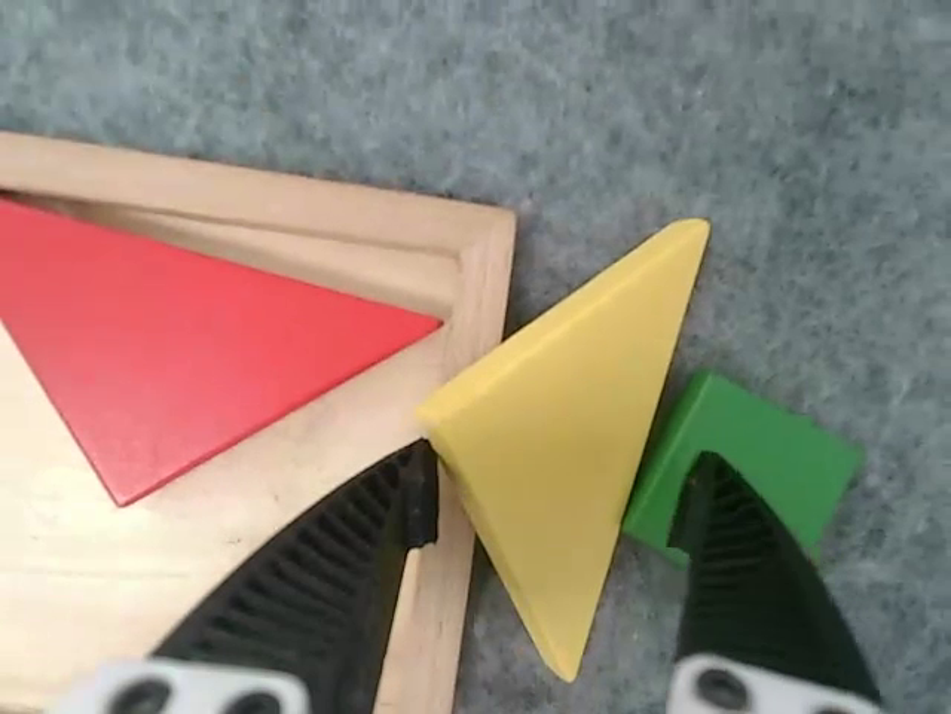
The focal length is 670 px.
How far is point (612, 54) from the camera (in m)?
0.137
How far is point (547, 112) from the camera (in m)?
0.136
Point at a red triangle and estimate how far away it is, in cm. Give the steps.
Pixel: (167, 350)
Opposite edges: (157, 487), (220, 260)
Size in the image = sqrt((220 - 157)^2 + (487 - 260)^2) = 236 px
Physical size ≈ 4.4 cm
Depth = focal length * physical size / size in the image = 670 * 4.4 / 236 = 12.5 cm
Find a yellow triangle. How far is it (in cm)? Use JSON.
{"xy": [540, 430], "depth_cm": 12.2}
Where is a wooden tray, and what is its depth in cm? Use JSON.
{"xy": [100, 576], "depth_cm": 13.1}
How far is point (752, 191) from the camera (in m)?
0.140
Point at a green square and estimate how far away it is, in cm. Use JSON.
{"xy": [800, 467], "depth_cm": 13.2}
